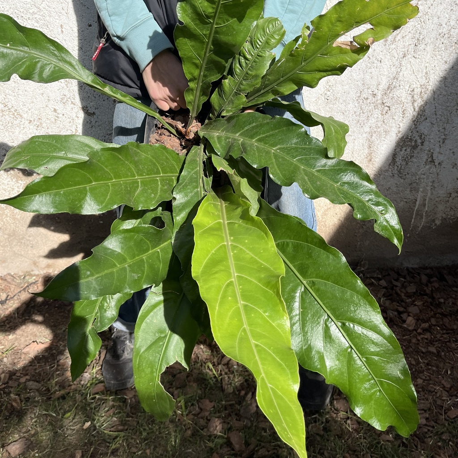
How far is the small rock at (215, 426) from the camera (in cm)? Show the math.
Edge pixels: (214, 417), (214, 434)
True size ≈ 5.6 cm
Apparent size = 434 - 417 = 17 px
Focal length ≈ 390 px
Distance from the camera = focal length × true size / apparent size = 390 × 5.6 / 17 = 128.5 cm
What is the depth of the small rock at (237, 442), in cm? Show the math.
Edge pixels: (232, 431), (242, 451)
True size ≈ 7.4 cm
Apparent size = √((242 - 232)² + (451 - 431)²) = 22 px
Distance from the camera = focal length × true size / apparent size = 390 × 7.4 / 22 = 131.2 cm
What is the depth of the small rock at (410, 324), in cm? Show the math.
Edge pixels: (413, 317), (408, 329)
True size ≈ 5.3 cm
Apparent size = √((413 - 408)² + (329 - 317)²) = 13 px
Distance from the camera = focal length × true size / apparent size = 390 × 5.3 / 13 = 159.0 cm
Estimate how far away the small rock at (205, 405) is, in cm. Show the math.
Edge pixels: (198, 404), (214, 404)
True size ≈ 5.5 cm
Apparent size = 214 - 198 = 16 px
Distance from the camera = focal length × true size / apparent size = 390 × 5.5 / 16 = 134.1 cm
